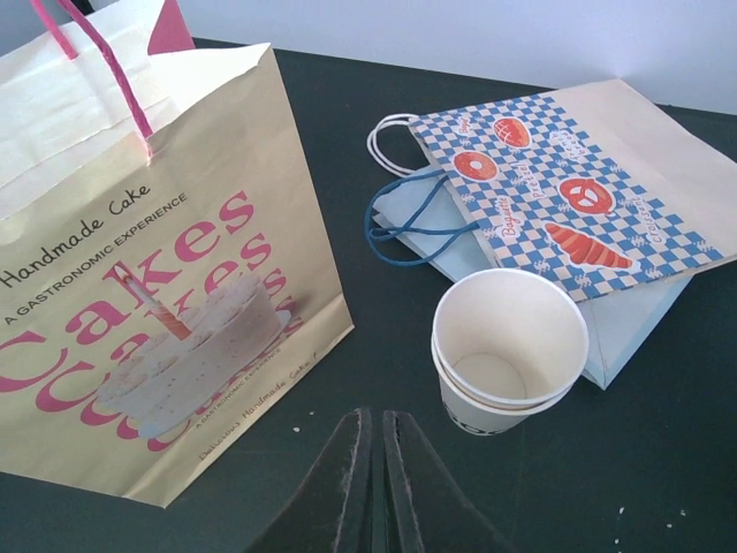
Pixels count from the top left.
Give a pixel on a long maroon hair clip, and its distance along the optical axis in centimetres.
not in the image

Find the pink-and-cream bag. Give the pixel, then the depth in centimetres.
(150, 277), 20.5 centimetres

